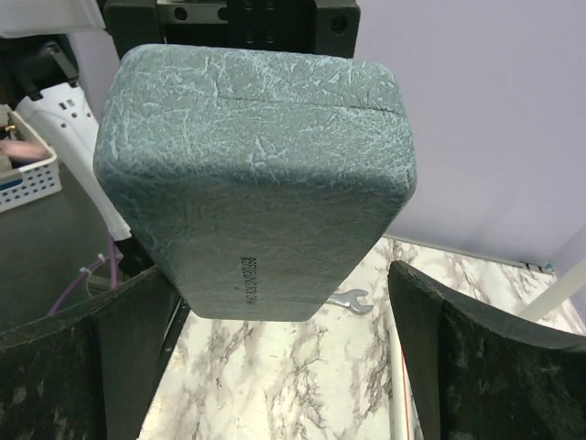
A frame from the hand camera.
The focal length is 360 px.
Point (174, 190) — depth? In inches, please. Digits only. 2.8
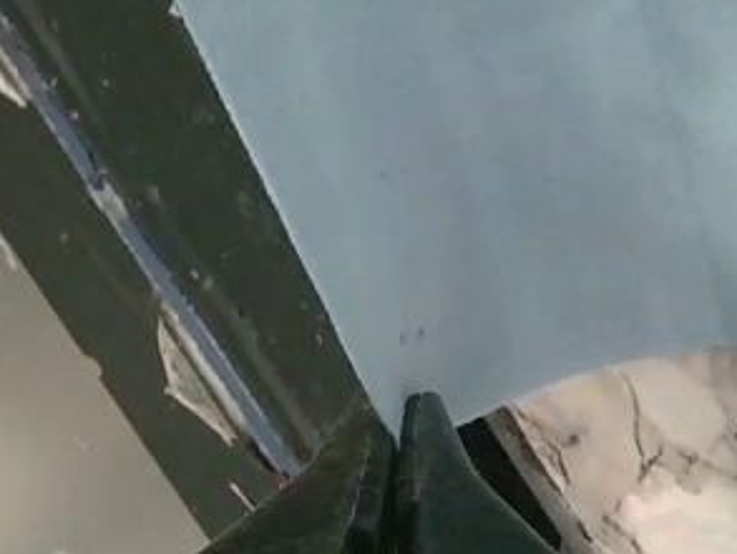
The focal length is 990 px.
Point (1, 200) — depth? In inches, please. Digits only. 11.3
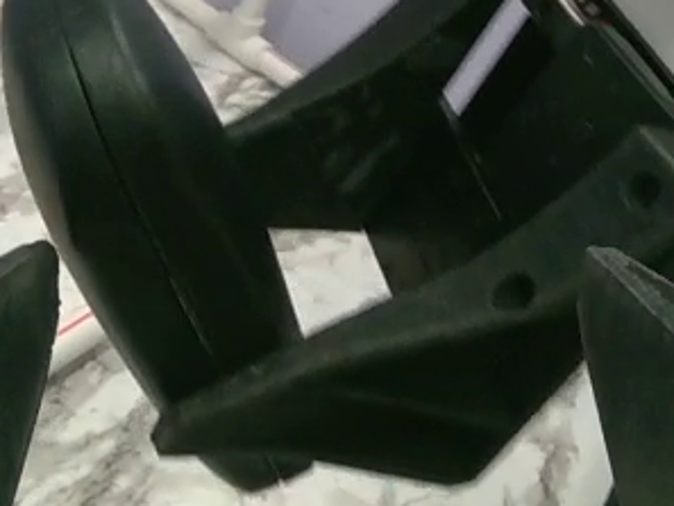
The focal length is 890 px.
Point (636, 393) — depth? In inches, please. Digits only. 4.7
